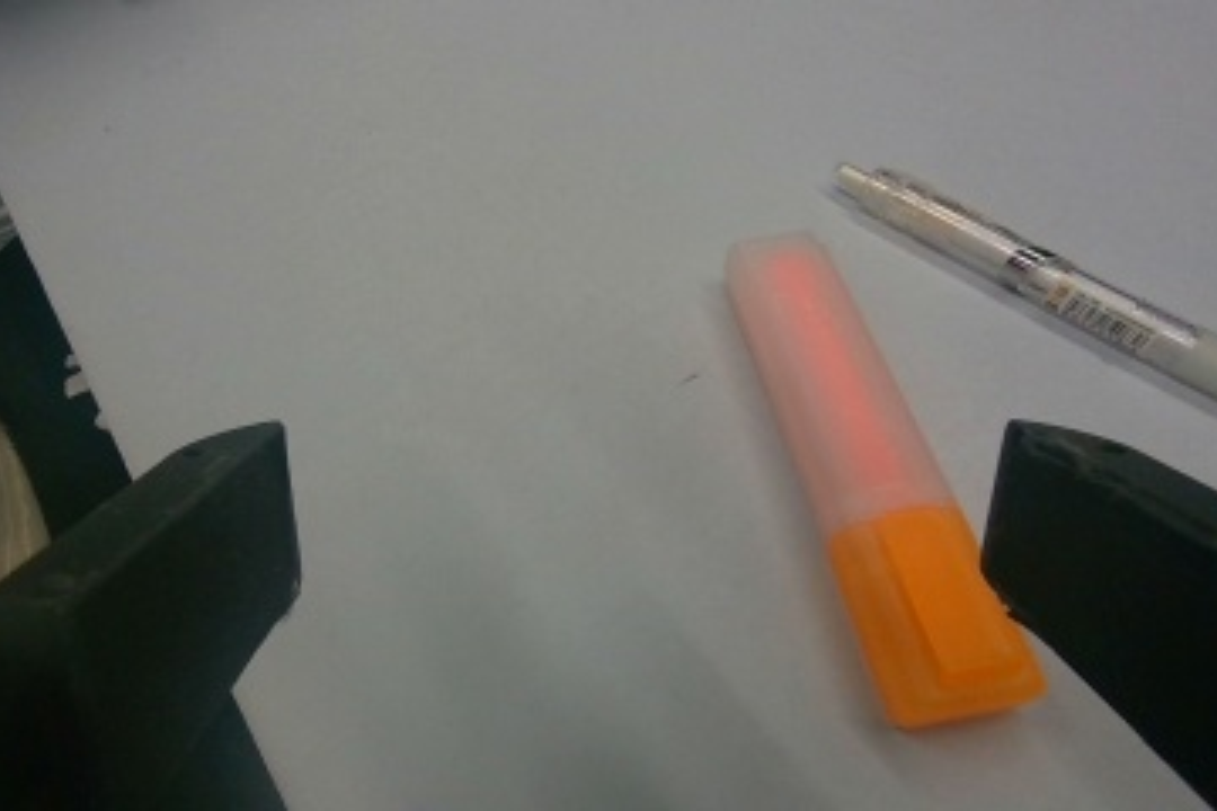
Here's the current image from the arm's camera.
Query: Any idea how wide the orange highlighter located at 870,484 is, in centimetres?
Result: 2.6 centimetres
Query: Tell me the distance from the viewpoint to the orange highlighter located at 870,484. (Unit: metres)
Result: 0.148 metres
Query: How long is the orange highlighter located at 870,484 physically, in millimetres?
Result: 115 millimetres
